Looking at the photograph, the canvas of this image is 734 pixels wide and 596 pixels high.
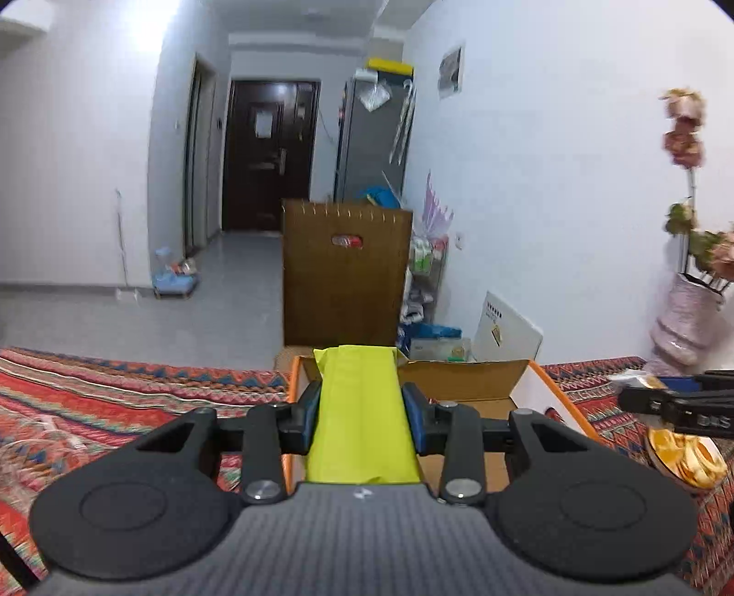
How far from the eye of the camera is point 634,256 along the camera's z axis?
0.676 m

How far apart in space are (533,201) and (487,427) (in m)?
1.253

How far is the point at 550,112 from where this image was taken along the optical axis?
946 millimetres

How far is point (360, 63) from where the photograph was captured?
358.5 centimetres

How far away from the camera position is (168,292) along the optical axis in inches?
89.21

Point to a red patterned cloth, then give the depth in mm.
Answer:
[92,394], 341 mm

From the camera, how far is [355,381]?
127 millimetres

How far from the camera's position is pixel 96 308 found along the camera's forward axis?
1.940 m

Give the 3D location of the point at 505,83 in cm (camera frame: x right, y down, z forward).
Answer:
(62.6, -99.0, 119.6)

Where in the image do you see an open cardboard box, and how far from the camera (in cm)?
[464, 381], 43.1 cm

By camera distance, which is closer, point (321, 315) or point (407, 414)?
point (407, 414)

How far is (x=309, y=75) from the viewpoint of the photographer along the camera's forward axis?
3587 mm

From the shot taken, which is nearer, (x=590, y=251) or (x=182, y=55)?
(x=590, y=251)

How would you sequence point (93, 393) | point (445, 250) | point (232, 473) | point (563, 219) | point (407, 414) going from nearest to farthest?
1. point (407, 414)
2. point (232, 473)
3. point (93, 393)
4. point (563, 219)
5. point (445, 250)

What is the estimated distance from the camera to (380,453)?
90mm

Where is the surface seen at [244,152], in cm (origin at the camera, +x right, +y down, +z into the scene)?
(-152.7, -195.3, 387.4)

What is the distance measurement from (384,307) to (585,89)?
987 millimetres

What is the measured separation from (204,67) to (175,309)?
8.053 feet

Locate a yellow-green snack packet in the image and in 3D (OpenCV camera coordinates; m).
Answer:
(360, 408), at (-0.001, 0.034, 0.111)

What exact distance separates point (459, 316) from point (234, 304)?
1.534m
